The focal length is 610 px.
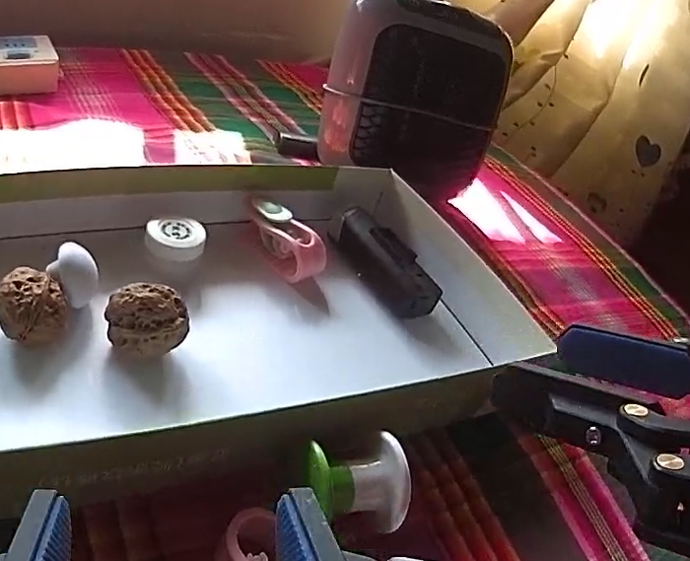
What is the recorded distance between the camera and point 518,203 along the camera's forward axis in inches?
19.44

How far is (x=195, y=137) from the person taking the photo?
0.390 meters

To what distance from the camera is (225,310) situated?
0.255 metres

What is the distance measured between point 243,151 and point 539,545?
0.291 meters

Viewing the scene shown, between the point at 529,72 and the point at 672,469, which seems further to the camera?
the point at 529,72

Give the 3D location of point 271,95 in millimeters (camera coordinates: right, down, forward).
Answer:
(-57, -160, 508)

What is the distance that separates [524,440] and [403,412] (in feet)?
0.263

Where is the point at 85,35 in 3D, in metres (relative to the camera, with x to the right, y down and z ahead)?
(-0.238, -0.249, 0.525)

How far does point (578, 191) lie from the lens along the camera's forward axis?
0.929 m

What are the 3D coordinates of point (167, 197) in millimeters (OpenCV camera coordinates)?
(-83, -40, 278)

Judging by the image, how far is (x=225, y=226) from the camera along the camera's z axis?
305 mm

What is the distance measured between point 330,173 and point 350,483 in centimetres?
18.9

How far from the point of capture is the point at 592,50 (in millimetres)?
767

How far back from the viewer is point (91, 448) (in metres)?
0.143

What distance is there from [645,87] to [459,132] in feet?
2.166

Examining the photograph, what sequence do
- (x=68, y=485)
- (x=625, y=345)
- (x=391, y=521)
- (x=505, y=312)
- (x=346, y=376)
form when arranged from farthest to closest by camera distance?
(x=505, y=312)
(x=346, y=376)
(x=625, y=345)
(x=391, y=521)
(x=68, y=485)

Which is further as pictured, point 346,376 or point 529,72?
point 529,72

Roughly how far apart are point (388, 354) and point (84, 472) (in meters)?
0.154

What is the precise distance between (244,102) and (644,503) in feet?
1.402

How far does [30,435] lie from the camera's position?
0.172 m

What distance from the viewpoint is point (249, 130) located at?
1.404 feet

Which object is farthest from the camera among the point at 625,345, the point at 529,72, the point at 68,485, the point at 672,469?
the point at 529,72
